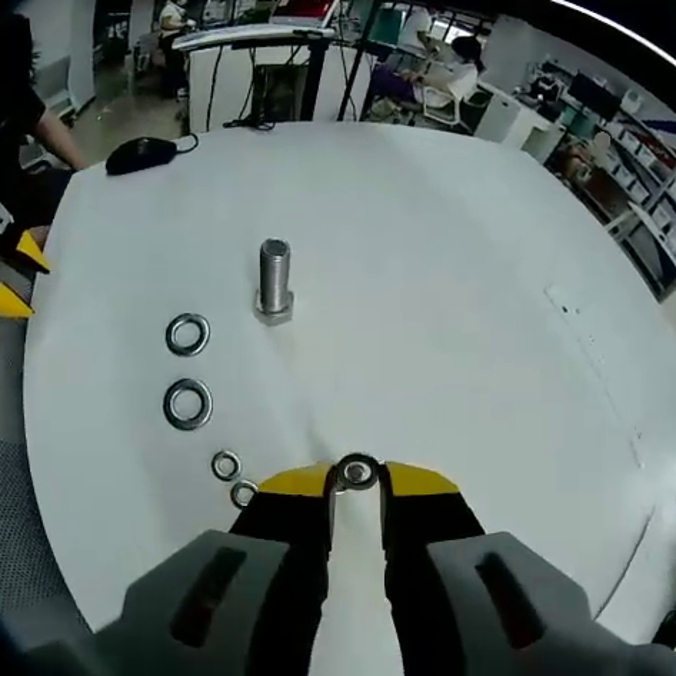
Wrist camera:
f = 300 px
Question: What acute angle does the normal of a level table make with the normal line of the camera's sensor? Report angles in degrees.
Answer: 31°

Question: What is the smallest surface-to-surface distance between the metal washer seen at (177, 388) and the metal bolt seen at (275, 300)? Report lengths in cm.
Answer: 6 centimeters

